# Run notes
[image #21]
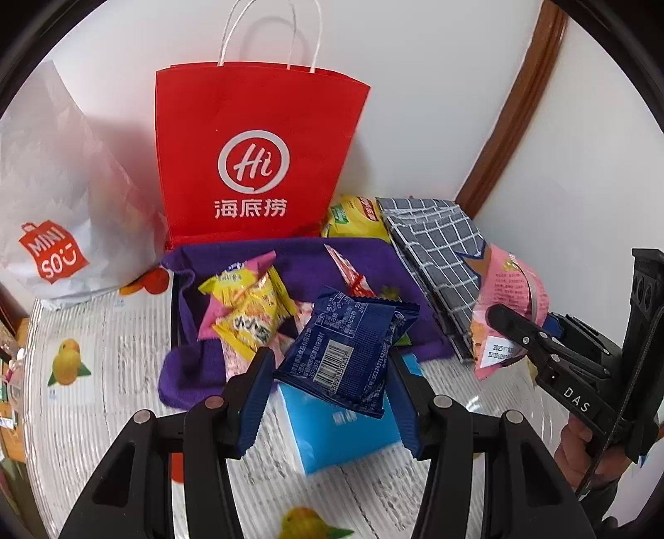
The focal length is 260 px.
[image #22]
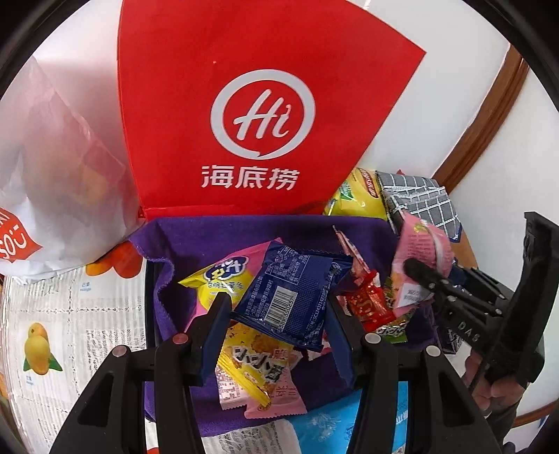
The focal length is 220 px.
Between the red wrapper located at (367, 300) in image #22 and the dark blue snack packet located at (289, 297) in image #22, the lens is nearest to the dark blue snack packet.
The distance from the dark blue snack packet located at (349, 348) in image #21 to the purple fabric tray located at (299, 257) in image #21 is 28 cm.
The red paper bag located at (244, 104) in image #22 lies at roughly 13 cm from the camera.
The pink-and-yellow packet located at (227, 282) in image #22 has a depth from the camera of 16 cm.
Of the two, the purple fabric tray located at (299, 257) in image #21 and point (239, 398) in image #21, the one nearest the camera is point (239, 398) in image #21.
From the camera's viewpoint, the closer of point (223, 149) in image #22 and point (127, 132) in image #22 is point (127, 132) in image #22.
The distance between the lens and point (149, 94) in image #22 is 10 cm.
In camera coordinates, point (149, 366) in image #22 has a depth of 6 cm.
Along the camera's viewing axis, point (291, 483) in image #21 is 20 cm out.
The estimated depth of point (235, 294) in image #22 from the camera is 15 cm.
